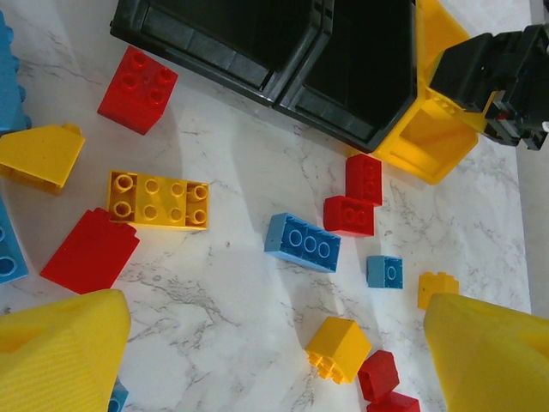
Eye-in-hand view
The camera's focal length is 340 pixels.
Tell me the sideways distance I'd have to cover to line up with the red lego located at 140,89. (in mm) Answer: Close to 80 millimetres to the left.
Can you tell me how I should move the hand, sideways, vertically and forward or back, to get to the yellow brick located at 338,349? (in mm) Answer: The yellow brick located at 338,349 is 48 millimetres to the right, 156 millimetres down and 105 millimetres forward.
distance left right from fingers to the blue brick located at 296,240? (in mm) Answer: Best guess: 15 millimetres to the right.
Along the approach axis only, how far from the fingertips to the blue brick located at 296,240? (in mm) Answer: Still 152 millimetres.
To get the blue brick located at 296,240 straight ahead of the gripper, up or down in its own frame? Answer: In the gripper's frame, the vertical direction toward the blue brick located at 296,240 is down.
